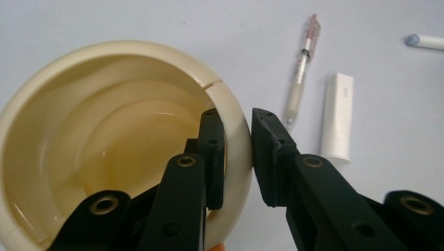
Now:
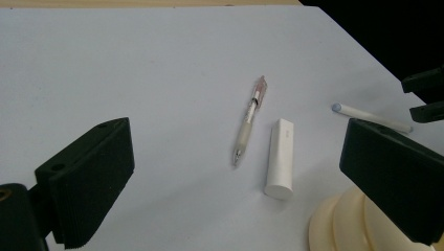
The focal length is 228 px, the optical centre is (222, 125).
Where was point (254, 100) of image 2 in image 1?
[305, 53]
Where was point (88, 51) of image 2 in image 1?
[118, 26]
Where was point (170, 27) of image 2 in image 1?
out of view
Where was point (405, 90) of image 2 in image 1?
out of view
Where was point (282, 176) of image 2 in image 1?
[338, 145]
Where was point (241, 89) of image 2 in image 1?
[288, 38]
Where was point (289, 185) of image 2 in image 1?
[346, 155]
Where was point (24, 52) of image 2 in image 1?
[62, 42]
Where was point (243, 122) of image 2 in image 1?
[293, 83]
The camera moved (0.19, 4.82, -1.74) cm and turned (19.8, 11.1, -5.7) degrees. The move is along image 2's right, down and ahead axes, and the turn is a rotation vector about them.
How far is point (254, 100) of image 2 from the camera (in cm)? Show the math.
In image 1: (305, 53)
Lens distortion: small
Corrected for the turn = (305, 53) rotated by (-19.8, -11.1, 5.7) degrees = (257, 141)
Disparity in y = 141 − 100 = 41 px
Pixels from centre = 141 − 125 = 16 px
Depth = (focal length × move down − pixels from centre × move ahead) / disparity = (228 × 4.82 − 16 × (-1.74)) / 41 = (1098.96 − (-27.84)) / 41 = 1126.8 / 41 = 27.5 cm
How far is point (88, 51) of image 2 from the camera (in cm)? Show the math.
In image 1: (118, 26)
Lens distortion: small
Corrected for the turn = (118, 26) rotated by (-19.8, -11.1, 5.7) degrees = (79, 93)
Disparity in y = 93 − 51 = 42 px
Pixels from centre = 93 − 125 = -32 px
Depth = (focal length × move down − pixels from centre × move ahead) / disparity = (228 × 4.82 − (-32) × (-1.74)) / 42 = (1098.96 − 55.68) / 42 = 1043.28 / 42 = 24.8 cm
